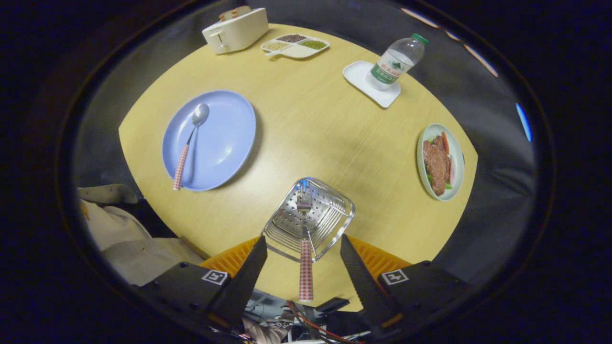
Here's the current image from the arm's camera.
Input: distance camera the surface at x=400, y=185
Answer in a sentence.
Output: The scene depth at the surface at x=400, y=185 is 11.6 inches.
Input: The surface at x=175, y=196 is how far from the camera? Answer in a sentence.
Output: The surface at x=175, y=196 lies at roughly 10.0 inches from the camera.
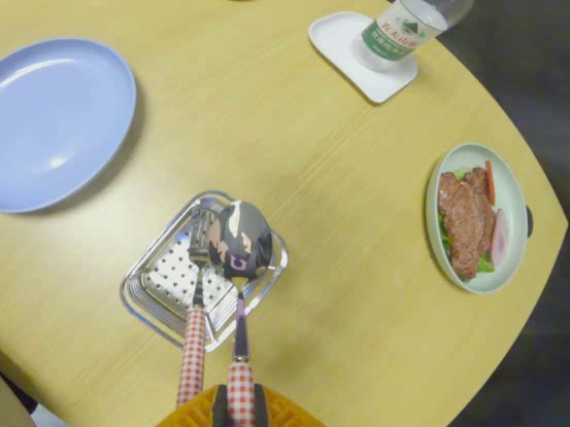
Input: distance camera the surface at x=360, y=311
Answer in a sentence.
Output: The scene depth at the surface at x=360, y=311 is 14.0 inches.
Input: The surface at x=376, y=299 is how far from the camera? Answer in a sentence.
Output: The surface at x=376, y=299 lies at roughly 14.3 inches from the camera.
